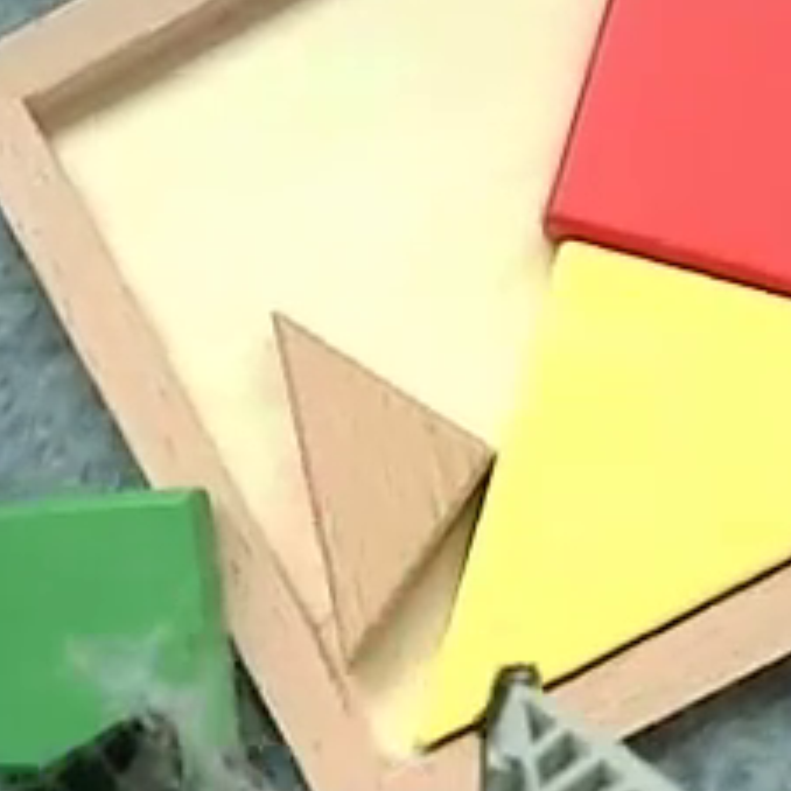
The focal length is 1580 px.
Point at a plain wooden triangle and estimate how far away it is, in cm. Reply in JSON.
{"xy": [390, 467], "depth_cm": 20.2}
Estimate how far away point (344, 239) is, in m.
0.213
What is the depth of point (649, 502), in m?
0.197
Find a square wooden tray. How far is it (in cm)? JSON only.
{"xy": [313, 103], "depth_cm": 21.6}
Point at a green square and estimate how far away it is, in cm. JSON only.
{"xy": [89, 593], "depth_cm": 19.9}
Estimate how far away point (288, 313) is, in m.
0.213
